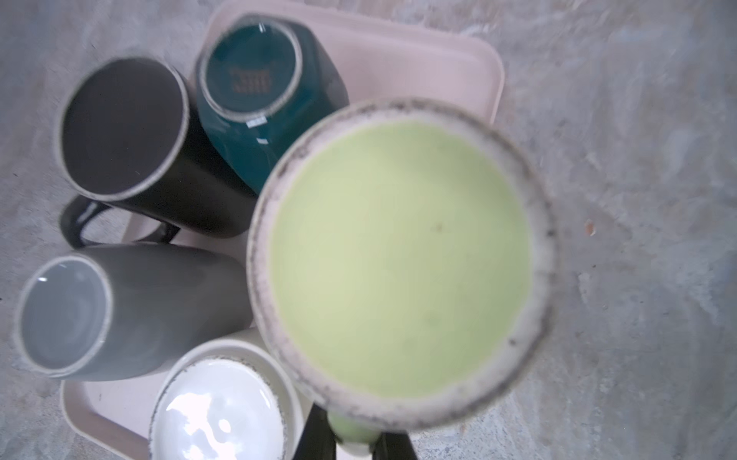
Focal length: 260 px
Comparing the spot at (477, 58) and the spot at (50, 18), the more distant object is the spot at (50, 18).
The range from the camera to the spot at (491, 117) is 221 millimeters.
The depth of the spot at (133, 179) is 134 millimeters.
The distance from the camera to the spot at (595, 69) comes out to 219 millimeters.
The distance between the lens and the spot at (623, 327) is 188 millimeters.
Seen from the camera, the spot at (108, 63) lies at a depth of 145 millimeters.
